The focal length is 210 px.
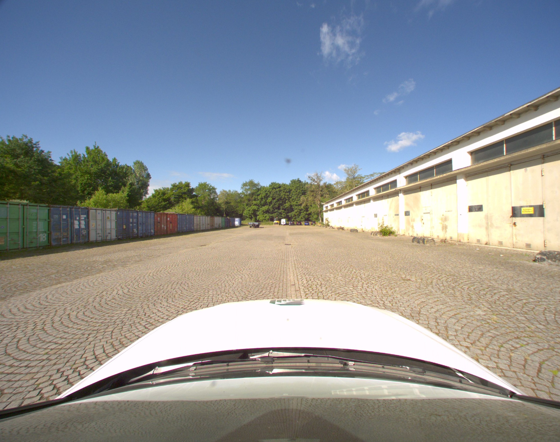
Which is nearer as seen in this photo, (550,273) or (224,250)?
(550,273)

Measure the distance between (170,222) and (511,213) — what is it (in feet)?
95.0

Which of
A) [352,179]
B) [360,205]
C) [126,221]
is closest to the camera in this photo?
[126,221]

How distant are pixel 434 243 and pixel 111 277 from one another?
44.7 ft

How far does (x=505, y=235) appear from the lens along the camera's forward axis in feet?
30.6

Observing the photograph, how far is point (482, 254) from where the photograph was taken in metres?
7.68

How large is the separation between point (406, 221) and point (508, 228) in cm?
785

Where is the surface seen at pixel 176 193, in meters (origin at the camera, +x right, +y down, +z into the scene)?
(-31.80, -7.71, 61.93)

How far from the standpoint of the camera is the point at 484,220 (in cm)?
1034

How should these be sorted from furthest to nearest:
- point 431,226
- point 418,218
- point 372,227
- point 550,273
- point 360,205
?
1. point 360,205
2. point 372,227
3. point 418,218
4. point 431,226
5. point 550,273

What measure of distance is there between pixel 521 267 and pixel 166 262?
37.2 ft

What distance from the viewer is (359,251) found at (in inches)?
385

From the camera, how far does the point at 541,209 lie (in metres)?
8.00

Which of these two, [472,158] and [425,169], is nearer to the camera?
[472,158]

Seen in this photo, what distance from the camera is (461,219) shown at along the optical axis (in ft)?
37.8

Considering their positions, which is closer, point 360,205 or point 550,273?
point 550,273

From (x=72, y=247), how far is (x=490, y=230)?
76.6 ft

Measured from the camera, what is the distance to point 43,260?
8.74m

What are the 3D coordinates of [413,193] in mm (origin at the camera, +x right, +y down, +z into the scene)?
(9917, -1966, 16032)

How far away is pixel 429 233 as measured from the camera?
47.2 feet

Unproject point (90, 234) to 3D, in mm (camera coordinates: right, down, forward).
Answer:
(-13884, 1075, 15029)

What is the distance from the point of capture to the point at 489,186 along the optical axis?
10.0m

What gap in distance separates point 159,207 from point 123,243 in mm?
55872
